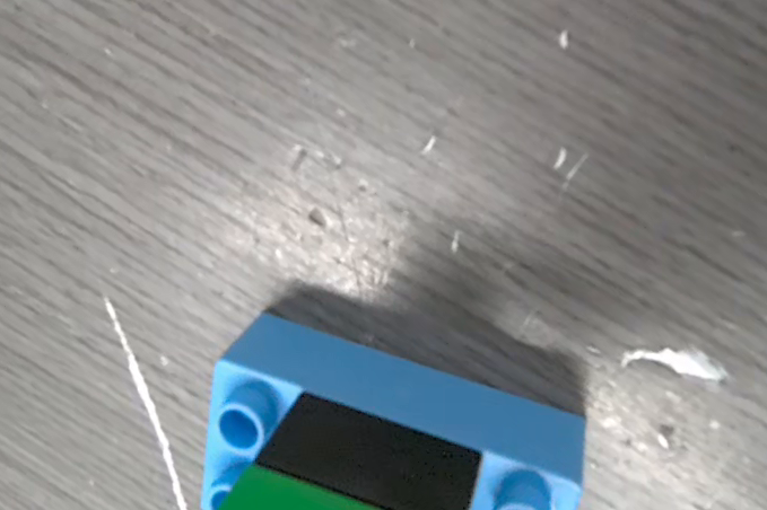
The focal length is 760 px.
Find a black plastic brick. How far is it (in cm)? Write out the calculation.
Pixel: (374, 468)
Opposite edges: (279, 425), (471, 497)
Apparent size = √((471 - 279)² + (497 - 425)²) = 205 px
Real size ≈ 3.0 cm
Depth = focal length × real size / apparent size = 760 × 3.0 / 205 = 11.1 cm
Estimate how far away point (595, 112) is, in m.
0.116
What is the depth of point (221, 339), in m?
0.150
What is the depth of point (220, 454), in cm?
13.2
